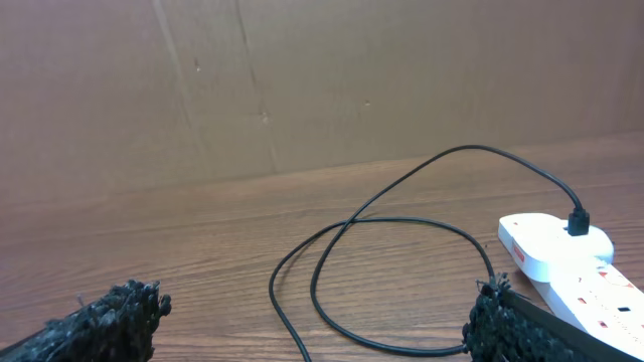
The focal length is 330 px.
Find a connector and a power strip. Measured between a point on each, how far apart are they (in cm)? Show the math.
Connector: at (580, 216), depth ≈ 26.8 cm
Power strip: at (591, 296), depth ≈ 25.9 cm
Gap across the image ≈ 6.3 cm
Depth gap = 26.8 - 25.9 = 0.9 cm
Distance = sqrt(gap across the image^2 + depth gap^2) = sqrt(6.3^2 + 0.9^2) = 6.4 cm
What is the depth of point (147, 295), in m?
0.089
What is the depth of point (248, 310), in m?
0.342
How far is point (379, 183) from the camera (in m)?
0.543
